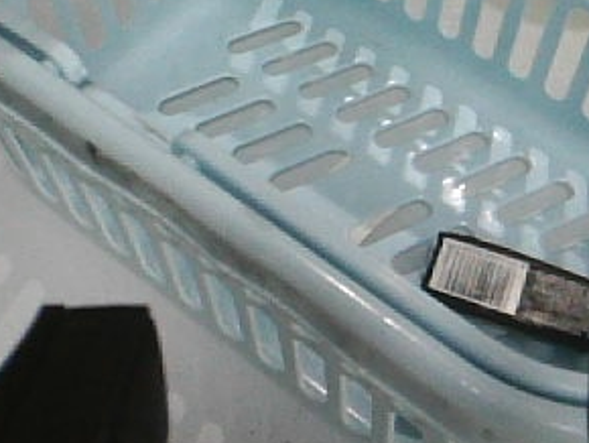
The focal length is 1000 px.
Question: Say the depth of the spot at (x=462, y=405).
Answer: I'd say 20.5 centimetres.

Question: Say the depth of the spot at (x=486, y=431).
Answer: I'd say 20.5 centimetres.

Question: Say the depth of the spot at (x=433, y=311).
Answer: I'd say 21.2 centimetres.

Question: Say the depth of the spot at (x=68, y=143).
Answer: I'd say 24.6 centimetres.

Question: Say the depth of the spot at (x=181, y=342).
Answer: I'd say 40.9 centimetres.

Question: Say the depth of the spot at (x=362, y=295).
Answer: I'd say 21.4 centimetres.

